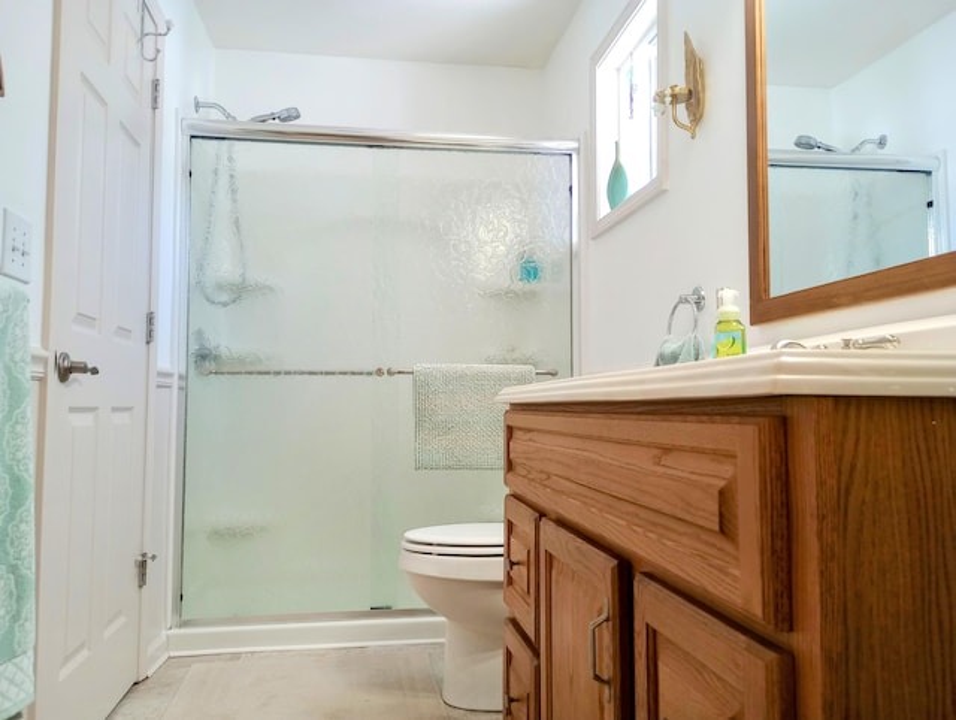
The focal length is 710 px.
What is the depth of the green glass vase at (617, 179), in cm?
228.5
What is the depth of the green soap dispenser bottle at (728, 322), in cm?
129.1
